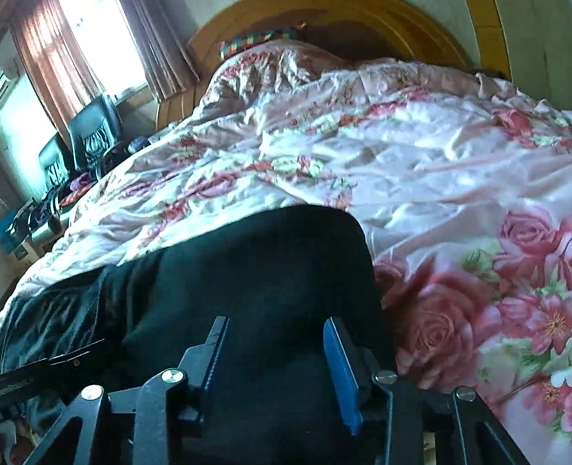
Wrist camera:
Pick the nearer of the spot at pixel (461, 334) and the pink floral quilt at (482, 188). The spot at pixel (461, 334)
Please report the distance between the lens and the pants at (274, 260). 179mm
What's the distance from my viewpoint to the spot at pixel (287, 120)? 621mm
Report the depth value at the spot at pixel (40, 243). 1703mm
